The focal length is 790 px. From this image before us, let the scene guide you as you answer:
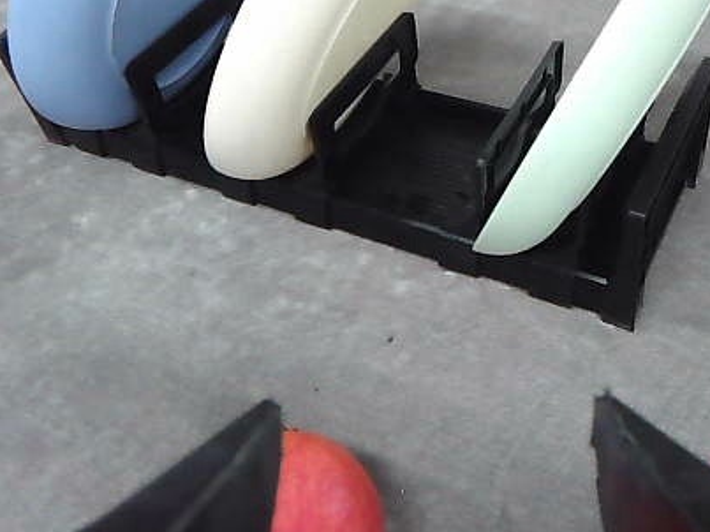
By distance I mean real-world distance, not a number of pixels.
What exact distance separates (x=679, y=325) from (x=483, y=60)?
0.240m

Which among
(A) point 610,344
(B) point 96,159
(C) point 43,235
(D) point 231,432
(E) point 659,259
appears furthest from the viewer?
(B) point 96,159

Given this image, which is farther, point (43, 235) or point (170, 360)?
point (43, 235)

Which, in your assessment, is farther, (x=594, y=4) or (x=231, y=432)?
(x=594, y=4)

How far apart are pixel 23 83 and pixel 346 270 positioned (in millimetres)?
192

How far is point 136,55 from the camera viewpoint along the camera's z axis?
458 mm

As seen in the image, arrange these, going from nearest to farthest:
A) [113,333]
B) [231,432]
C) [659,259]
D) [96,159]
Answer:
1. [231,432]
2. [659,259]
3. [113,333]
4. [96,159]

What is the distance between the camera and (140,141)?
1.633 ft

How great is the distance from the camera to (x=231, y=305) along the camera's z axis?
42.7 cm

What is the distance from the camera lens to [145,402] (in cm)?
39.8

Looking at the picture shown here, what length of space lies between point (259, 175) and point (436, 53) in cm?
20.4

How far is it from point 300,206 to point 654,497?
36.9 cm

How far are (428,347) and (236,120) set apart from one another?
13.9cm

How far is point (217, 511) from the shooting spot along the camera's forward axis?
9.7cm

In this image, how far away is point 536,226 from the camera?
0.312 m

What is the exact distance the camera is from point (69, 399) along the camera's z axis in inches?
16.06

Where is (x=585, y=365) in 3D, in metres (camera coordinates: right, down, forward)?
(0.107, 0.046, 0.363)

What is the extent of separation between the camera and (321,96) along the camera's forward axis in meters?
0.395

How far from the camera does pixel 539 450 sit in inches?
13.44

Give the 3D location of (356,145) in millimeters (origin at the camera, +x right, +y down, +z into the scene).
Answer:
(1, -69, 454)

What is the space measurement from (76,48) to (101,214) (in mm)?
109

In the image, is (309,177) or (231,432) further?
(309,177)

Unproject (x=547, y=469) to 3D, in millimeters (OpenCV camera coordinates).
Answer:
(81, 86, 335)
